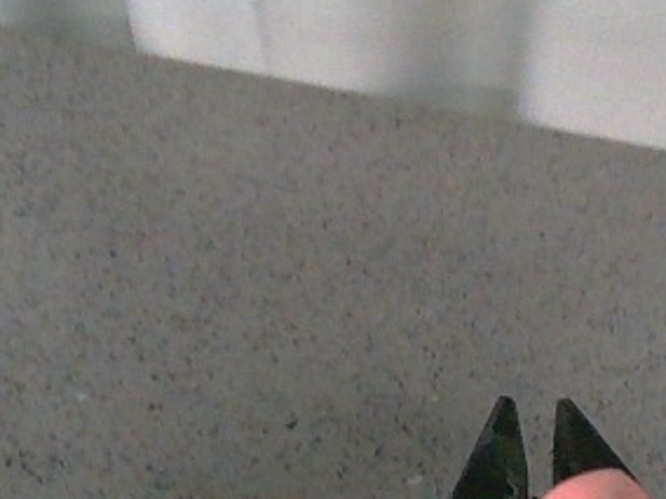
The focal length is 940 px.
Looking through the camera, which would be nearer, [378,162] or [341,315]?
[341,315]

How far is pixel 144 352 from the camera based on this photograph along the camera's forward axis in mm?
340

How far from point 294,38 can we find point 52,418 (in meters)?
0.192

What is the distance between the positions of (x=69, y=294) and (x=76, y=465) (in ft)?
0.234

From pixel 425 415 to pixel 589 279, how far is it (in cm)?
8.9

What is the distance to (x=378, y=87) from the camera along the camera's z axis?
434 millimetres

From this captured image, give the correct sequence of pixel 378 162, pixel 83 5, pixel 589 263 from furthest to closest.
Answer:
pixel 83 5 > pixel 378 162 > pixel 589 263

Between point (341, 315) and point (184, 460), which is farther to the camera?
point (341, 315)

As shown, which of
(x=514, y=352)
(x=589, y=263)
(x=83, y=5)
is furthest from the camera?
(x=83, y=5)

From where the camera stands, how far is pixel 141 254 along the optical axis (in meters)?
0.369

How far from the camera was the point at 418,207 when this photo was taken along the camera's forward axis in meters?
0.381

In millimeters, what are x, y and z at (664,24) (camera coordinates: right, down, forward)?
(131, -89, 356)

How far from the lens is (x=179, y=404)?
1.071 feet

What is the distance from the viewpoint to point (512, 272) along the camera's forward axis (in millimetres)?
359

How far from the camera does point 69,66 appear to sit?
0.443m

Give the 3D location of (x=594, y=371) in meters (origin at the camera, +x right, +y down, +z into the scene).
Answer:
(0.094, 0.044, 0.330)

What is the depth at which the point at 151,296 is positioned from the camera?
1.169 feet

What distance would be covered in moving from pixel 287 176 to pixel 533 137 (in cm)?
11.0

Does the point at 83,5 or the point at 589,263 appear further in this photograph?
the point at 83,5

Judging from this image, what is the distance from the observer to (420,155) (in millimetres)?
401

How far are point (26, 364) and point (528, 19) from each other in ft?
0.791

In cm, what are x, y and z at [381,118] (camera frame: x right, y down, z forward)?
(2.2, -5.9, 41.7)

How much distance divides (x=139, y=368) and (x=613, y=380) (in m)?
0.167
